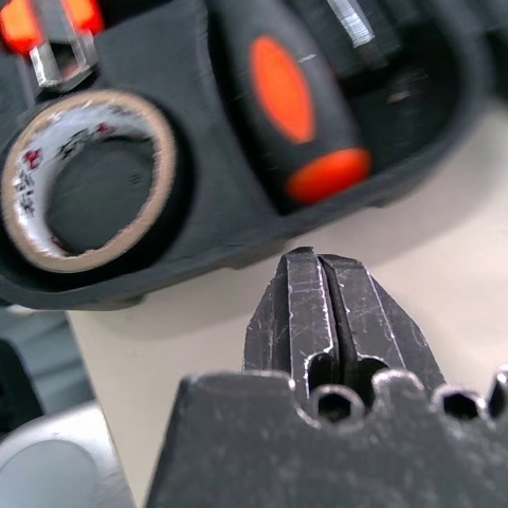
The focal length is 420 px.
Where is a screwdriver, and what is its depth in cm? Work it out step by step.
Location: (296, 113)
Edge pixels: (241, 111), (331, 72)
Apparent size = sqrt((331 - 241)^2 + (111 - 72)^2) = 98 px
True size ≈ 2.7 cm
Depth = focal length * true size / apparent size = 420 * 2.7 / 98 = 11.6 cm
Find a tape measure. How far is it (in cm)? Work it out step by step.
Location: (89, 116)
Edge pixels: (8, 232), (168, 125)
Apparent size = sqrt((168 - 8)^2 + (232 - 125)^2) = 192 px
True size ≈ 5.4 cm
Depth = focal length * true size / apparent size = 420 * 5.4 / 192 = 11.8 cm
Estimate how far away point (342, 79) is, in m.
0.118
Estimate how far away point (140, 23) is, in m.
0.135
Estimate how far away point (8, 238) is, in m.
0.122
